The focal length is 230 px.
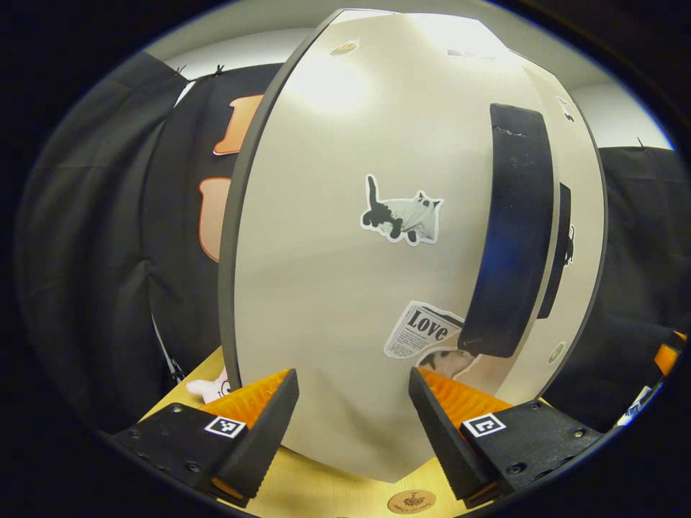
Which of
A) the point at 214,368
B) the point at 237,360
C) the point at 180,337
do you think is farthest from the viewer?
the point at 180,337

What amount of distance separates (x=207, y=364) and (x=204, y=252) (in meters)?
0.41

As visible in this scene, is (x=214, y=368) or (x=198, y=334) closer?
(x=214, y=368)

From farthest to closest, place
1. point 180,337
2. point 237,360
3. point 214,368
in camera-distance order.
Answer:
point 180,337 → point 214,368 → point 237,360

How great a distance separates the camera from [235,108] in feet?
1.92

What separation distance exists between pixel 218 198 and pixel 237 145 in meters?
0.20

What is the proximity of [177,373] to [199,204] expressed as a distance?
0.80 metres

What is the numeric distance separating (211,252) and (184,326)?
357mm

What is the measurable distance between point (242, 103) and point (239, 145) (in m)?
0.23

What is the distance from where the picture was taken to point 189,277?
2.165ft

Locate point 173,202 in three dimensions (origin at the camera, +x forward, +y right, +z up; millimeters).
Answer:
(609, -598, 223)

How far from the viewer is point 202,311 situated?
0.68 meters

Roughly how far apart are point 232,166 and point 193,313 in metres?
0.58

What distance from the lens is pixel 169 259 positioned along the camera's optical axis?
0.63 meters

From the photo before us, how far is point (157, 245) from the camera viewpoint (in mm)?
604

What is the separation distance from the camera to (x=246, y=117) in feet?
1.93

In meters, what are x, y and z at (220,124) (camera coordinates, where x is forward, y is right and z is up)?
(0.590, -0.447, 0.537)

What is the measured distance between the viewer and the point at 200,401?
371 mm

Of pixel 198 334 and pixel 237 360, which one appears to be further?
pixel 198 334

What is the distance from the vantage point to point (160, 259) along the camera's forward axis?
24.20 inches

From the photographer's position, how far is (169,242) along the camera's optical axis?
624 millimetres

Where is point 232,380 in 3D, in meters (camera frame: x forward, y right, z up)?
(0.251, -0.161, -0.190)
